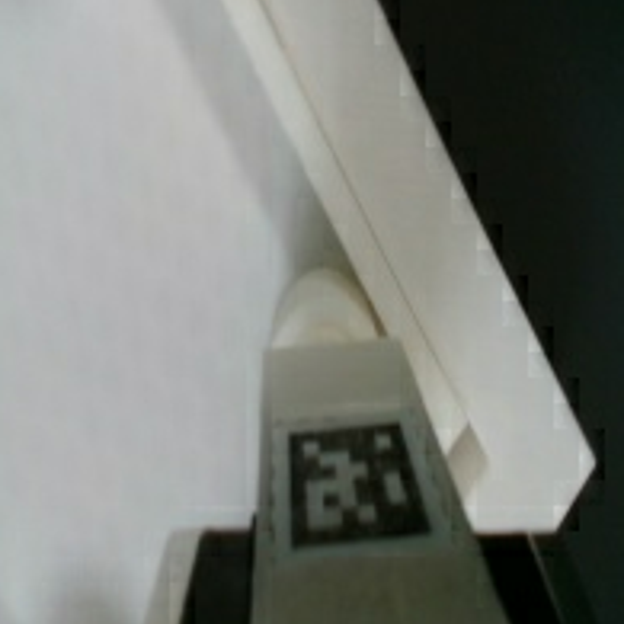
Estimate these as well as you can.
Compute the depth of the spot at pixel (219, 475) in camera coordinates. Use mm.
~154 millimeters

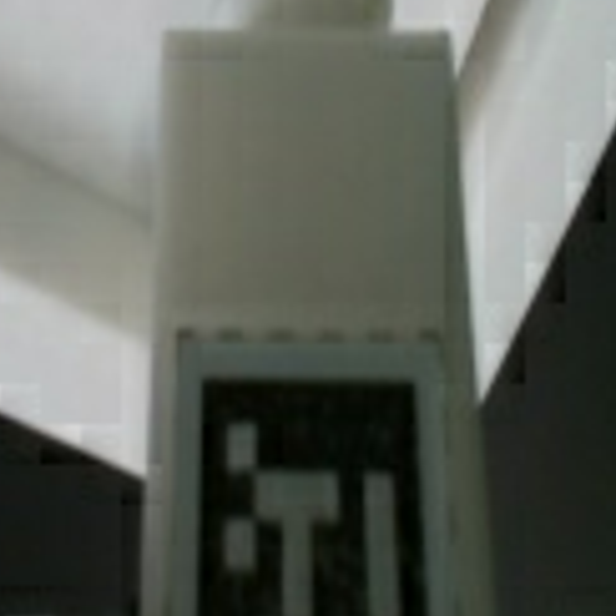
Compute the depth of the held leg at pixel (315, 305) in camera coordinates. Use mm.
~70 millimeters

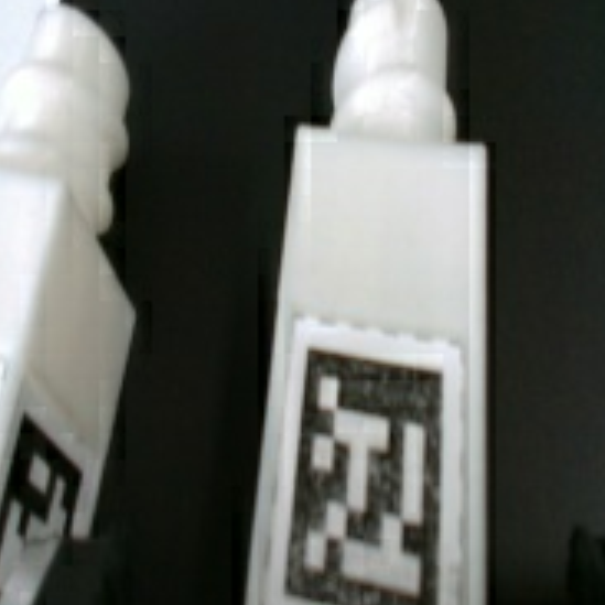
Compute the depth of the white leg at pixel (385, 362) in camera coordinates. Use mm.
~72 millimeters

